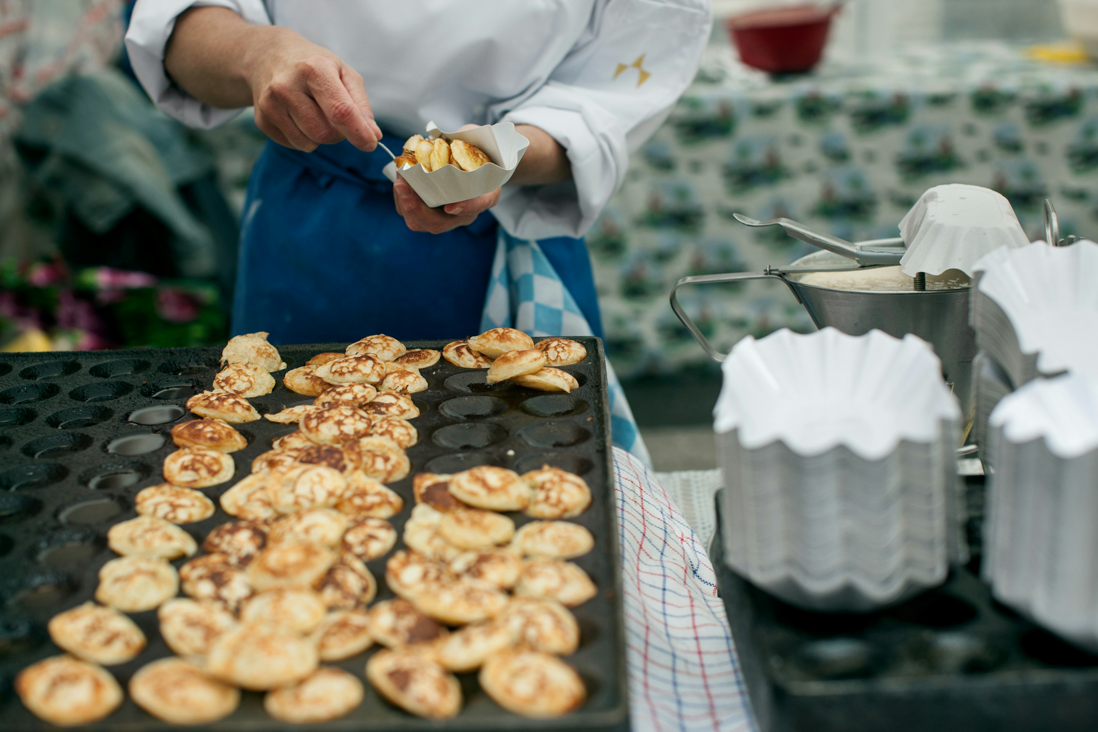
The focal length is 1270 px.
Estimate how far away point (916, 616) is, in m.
0.66
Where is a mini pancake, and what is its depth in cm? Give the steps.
Location: (261, 657)
Edges: (206, 657), (318, 657)
Span in the image = 318 − 206 = 112 px
Real span ≈ 5.6 cm
Depth = focal length × real span / span in the image = 1270 × 5.6 / 112 = 63.5 cm
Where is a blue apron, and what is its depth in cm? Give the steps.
Location: (364, 255)
Edges: (243, 235), (595, 298)
Span in the image = √((595 − 243)² + (298 − 235)²) = 358 px
Real span ≈ 34.7 cm
Depth = focal length × real span / span in the image = 1270 × 34.7 / 358 = 123.1 cm
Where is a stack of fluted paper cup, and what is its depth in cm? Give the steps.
Location: (839, 469)
Edges: (813, 335), (867, 609)
Span in the image = √((867 − 813)² + (609 − 335)²) = 279 px
Real span ≈ 14.2 cm
Depth = focal length × real span / span in the image = 1270 × 14.2 / 279 = 64.6 cm
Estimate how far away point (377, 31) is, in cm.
112.1
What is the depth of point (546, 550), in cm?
72.2
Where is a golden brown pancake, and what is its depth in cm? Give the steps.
Location: (533, 684)
Edges: (480, 672), (586, 696)
Span in the image = √((586 − 480)² + (696 − 672)²) = 109 px
Real span ≈ 5.4 cm
Depth = focal length × real span / span in the image = 1270 × 5.4 / 109 = 62.9 cm
